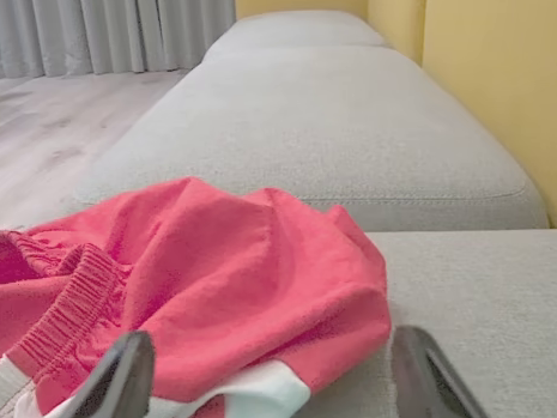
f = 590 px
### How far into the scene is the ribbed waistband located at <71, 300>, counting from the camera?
9.5 inches

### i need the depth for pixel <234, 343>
9.2 inches

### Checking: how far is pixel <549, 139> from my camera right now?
28.9 inches

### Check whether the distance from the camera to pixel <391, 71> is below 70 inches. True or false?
true

